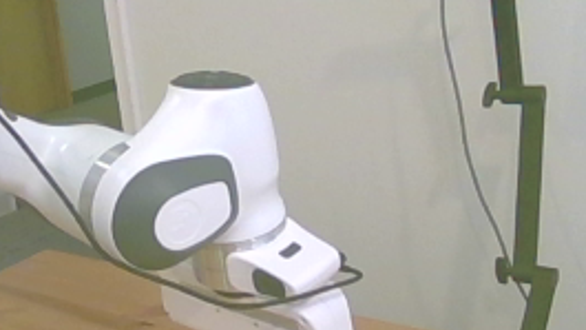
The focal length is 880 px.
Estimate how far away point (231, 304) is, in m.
0.771
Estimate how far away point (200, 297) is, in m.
0.796
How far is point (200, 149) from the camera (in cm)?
65.9
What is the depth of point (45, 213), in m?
0.713
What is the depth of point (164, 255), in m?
0.639
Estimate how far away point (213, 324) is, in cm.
79.6
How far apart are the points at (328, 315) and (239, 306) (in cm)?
9.2
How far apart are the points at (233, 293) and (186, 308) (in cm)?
8.9
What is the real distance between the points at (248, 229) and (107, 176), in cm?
13.2
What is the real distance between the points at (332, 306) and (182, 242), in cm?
14.7
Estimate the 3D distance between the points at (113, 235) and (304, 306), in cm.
16.9
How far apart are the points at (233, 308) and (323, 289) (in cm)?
9.4
